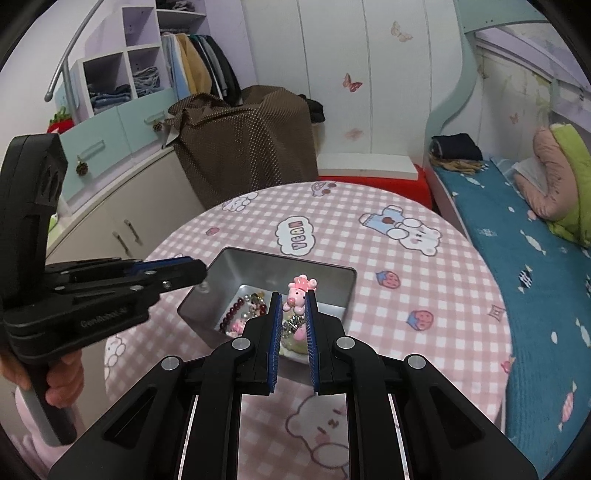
i need the depth for the open metal tin at (x=229, y=264)
A. 25.6 cm
B. 3.6 cm
C. 13.3 cm
D. 6.9 cm
A.
The cabinet at (x=122, y=221) — depth?
A. 141.1 cm
B. 98.2 cm
C. 68.4 cm
C.
How far is pixel (x=415, y=161) from where the picture was taken?
A. 76.1 cm
B. 245.2 cm
C. 136.6 cm
C.
